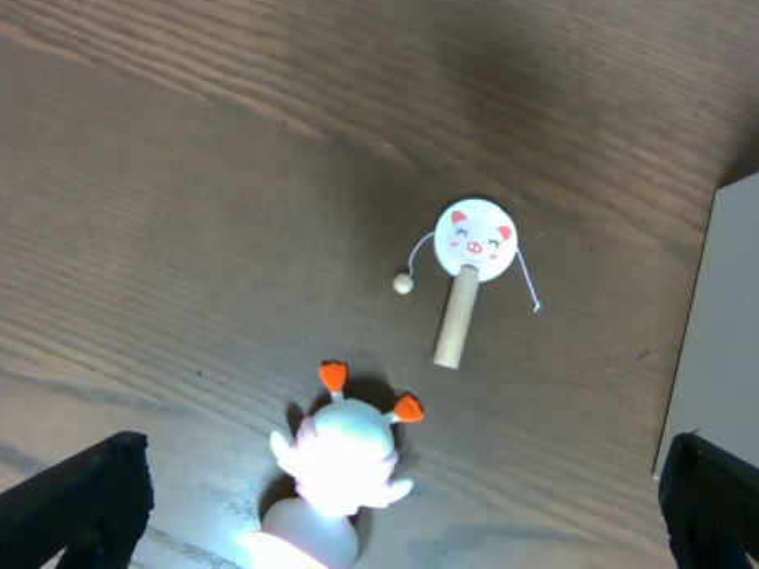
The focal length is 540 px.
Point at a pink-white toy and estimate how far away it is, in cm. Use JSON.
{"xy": [340, 454], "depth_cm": 26.8}
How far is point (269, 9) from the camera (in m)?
0.344
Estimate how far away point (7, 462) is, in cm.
30.0
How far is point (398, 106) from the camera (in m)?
0.341
